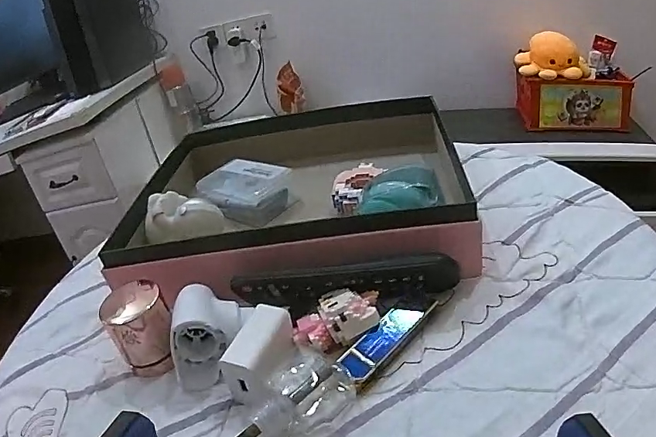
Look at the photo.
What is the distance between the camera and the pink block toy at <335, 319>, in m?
0.279 meters.
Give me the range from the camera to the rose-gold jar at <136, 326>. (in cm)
27.6 centimeters.
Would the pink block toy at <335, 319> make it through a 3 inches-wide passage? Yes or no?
Yes.
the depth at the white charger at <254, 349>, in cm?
26.0 centimeters.
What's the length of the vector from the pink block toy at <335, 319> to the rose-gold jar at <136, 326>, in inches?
4.9 inches.
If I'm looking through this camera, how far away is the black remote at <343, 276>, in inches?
11.8 inches.
